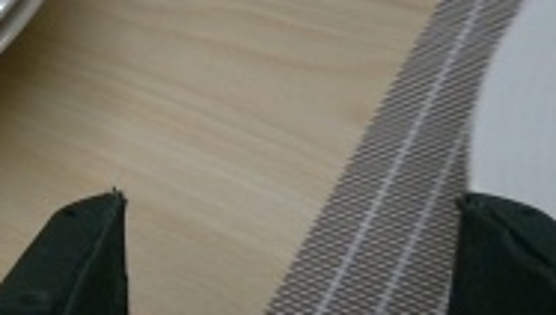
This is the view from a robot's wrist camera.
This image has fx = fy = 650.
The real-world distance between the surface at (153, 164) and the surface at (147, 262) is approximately 3 centimetres.
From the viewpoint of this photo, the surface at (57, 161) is 19 centimetres away.
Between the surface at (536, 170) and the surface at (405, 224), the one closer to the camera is the surface at (536, 170).
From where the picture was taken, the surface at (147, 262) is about 17 centimetres away.
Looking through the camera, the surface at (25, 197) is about 19 centimetres away.
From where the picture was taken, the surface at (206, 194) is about 18 centimetres away.
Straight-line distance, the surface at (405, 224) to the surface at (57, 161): 10 centimetres.
